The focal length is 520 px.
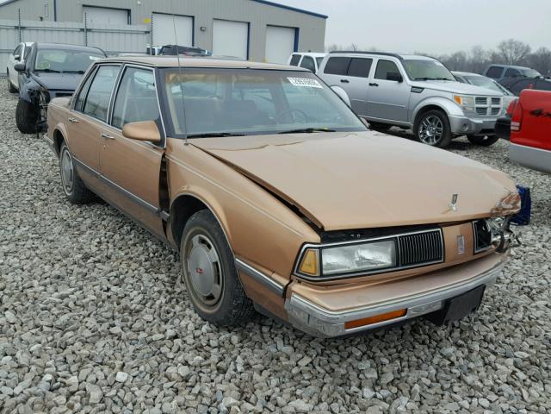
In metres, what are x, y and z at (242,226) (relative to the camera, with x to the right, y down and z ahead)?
(-0.17, 0.10, 2.67)

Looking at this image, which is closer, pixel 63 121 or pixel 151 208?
pixel 151 208

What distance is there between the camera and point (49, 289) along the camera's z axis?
3.63 m

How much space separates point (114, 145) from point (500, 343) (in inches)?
123

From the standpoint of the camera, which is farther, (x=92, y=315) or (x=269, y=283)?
(x=92, y=315)

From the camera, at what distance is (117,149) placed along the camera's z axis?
4055 mm

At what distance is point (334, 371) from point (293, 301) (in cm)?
69

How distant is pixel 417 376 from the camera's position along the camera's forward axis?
2820 mm

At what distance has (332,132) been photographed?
12.6ft

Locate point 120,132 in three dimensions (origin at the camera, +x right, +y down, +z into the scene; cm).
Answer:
(-121, -58, 404)

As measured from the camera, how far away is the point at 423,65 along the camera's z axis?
436 inches

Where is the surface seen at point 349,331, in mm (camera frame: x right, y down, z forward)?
(337, 569, 2367)

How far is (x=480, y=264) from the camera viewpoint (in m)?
2.82

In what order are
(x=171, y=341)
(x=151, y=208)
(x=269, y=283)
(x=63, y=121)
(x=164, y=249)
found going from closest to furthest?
(x=269, y=283), (x=171, y=341), (x=151, y=208), (x=164, y=249), (x=63, y=121)

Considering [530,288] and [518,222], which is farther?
[518,222]

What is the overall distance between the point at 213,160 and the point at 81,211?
2.83 metres

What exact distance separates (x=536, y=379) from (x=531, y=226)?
3081mm

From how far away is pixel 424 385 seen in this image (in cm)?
275

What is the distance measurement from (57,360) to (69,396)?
0.32m

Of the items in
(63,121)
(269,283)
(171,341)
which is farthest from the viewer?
(63,121)

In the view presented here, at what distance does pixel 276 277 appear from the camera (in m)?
2.48

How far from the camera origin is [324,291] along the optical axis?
236cm

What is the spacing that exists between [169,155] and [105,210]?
2.28 m
